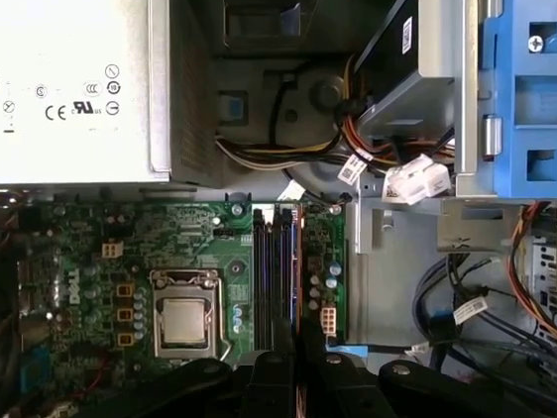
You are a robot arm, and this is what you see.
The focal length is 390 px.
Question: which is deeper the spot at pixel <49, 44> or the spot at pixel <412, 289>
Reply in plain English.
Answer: Of the spot at pixel <49, 44> and the spot at pixel <412, 289>, the more remote from the camera is the spot at pixel <412, 289>.

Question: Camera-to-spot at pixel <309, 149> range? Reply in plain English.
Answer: The photo places the spot at pixel <309, 149> at a depth of 29.0 centimetres.

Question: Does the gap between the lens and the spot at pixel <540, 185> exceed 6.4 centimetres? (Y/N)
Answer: Y.

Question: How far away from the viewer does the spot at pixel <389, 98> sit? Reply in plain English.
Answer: The depth of the spot at pixel <389, 98> is 18.7 centimetres.

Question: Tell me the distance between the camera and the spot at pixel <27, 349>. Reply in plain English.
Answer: Looking through the camera, the spot at pixel <27, 349> is about 27.4 centimetres away.

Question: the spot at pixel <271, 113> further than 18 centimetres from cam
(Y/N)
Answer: Y.

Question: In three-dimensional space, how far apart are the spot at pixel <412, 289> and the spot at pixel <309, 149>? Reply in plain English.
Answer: distance from the spot at pixel <412, 289> to the spot at pixel <309, 149> is roughly 13.7 centimetres

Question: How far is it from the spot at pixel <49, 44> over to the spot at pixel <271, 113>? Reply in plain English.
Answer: Taking depth into account, the spot at pixel <49, 44> and the spot at pixel <271, 113> are 17.4 centimetres apart.

